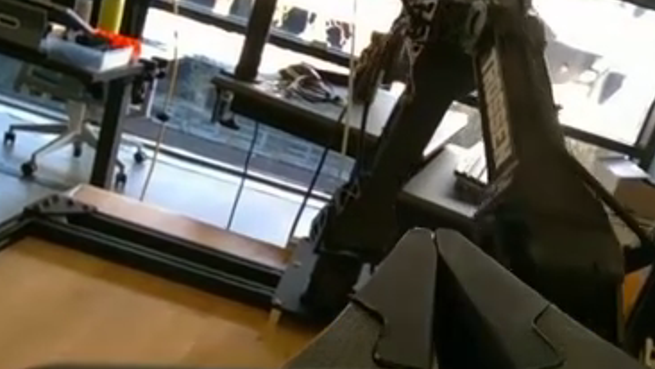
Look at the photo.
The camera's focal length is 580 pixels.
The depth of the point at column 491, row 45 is 42.4 cm.
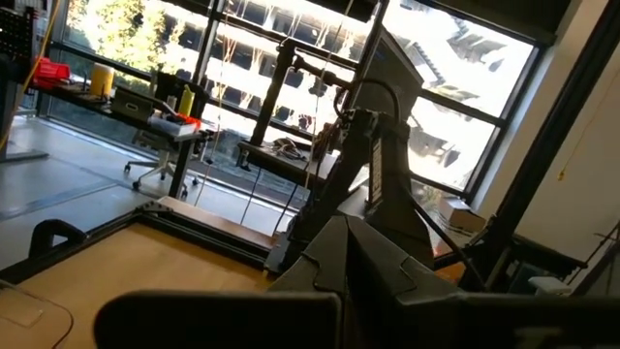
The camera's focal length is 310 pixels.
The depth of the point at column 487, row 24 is 306.2 cm.
